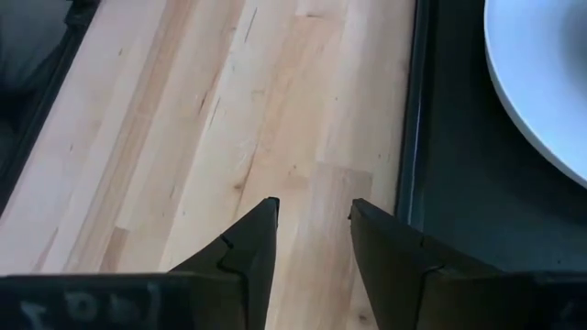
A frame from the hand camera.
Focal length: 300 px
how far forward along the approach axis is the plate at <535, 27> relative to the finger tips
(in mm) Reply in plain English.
Counting only the direction the gripper points, the plate is ahead of the jaw tips by 147 mm.

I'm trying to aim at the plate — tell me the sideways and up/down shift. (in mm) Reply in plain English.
To center the plate on the tool axis, the gripper moves 172 mm to the right and 74 mm up.

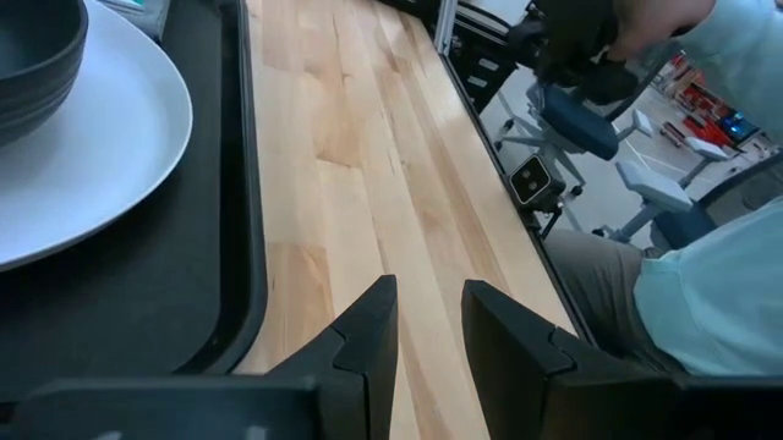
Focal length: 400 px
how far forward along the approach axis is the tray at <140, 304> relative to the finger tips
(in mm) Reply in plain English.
Counting only the direction the gripper points, the tray at <140, 304> is ahead of the jaw tips by 76 mm.

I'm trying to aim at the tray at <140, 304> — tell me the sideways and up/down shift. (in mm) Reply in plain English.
To center the tray at <140, 304> on the tool axis, the gripper moves 140 mm to the left and 52 mm down.

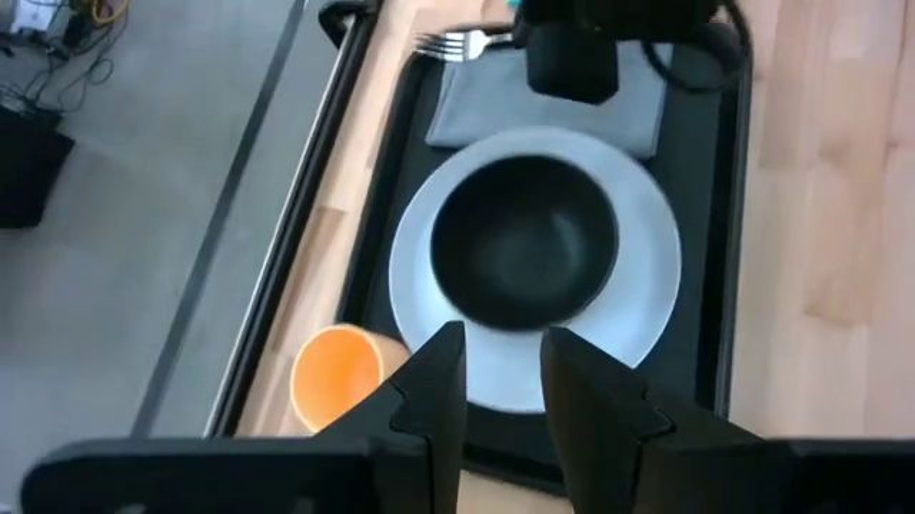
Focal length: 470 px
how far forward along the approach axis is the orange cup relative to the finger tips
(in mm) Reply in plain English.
Counting only the direction the gripper points, the orange cup is ahead of the jaw tips by 267 mm.

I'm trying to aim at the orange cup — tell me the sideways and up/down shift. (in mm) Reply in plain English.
To center the orange cup on the tool axis, the gripper moves 113 mm to the left and 173 mm down.

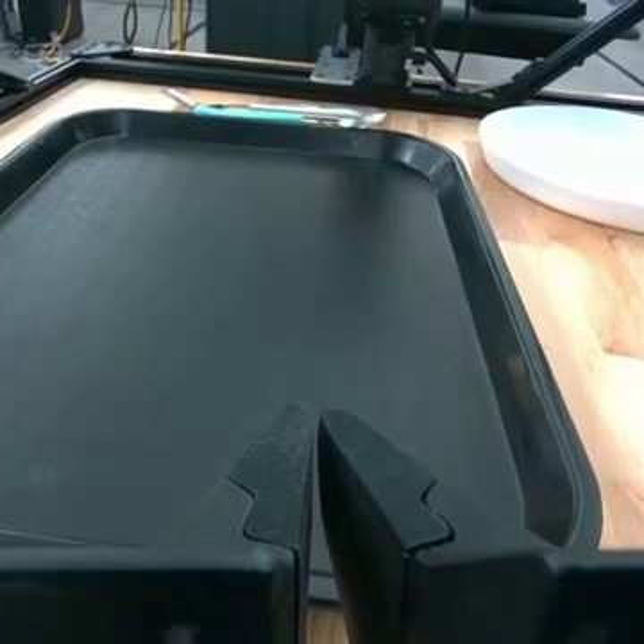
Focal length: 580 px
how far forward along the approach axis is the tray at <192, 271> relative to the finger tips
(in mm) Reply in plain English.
Counting only the direction the gripper points, the tray is ahead of the jaw tips by 251 mm.

